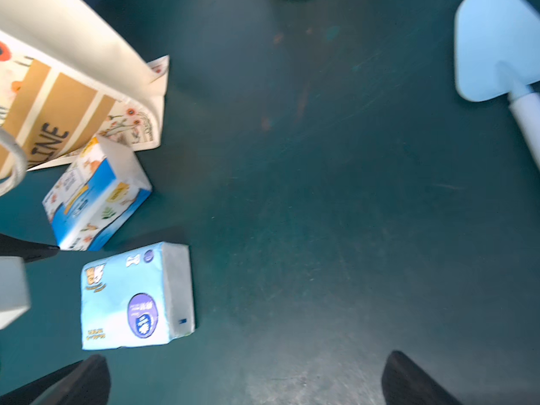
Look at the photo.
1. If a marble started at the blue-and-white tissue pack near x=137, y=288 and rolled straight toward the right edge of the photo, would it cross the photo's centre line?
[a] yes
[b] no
[a] yes
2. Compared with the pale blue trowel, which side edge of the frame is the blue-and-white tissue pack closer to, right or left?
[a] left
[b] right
[a] left
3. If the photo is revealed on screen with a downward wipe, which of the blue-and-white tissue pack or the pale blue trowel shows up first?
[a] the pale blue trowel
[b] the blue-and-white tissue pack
[a] the pale blue trowel
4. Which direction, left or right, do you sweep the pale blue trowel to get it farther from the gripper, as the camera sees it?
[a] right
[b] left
[a] right
